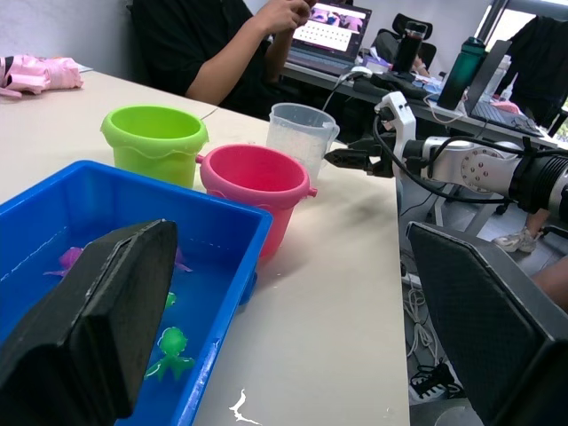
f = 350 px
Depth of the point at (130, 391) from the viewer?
6.7 centimetres.
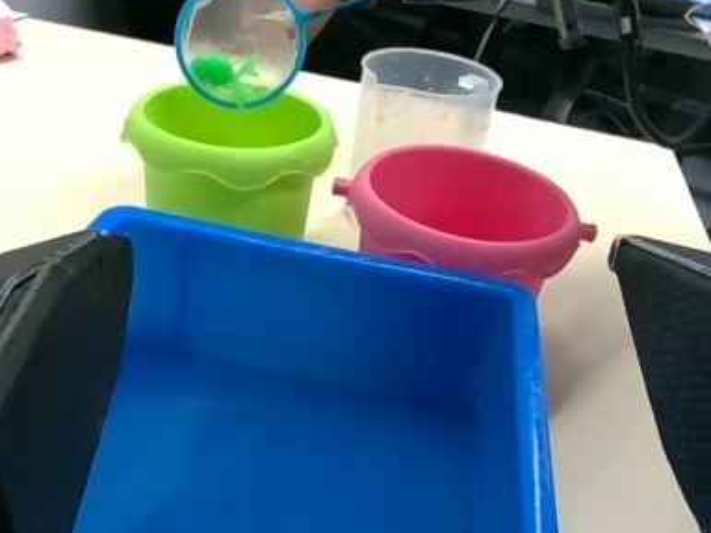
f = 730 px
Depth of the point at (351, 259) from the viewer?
32.4 centimetres.
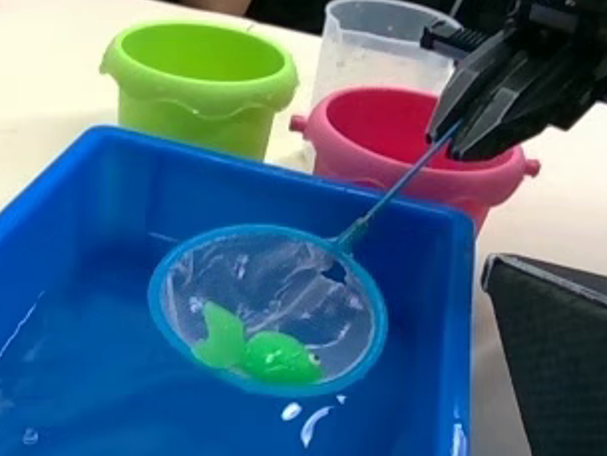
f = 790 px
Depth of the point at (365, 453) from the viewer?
31.9 centimetres.
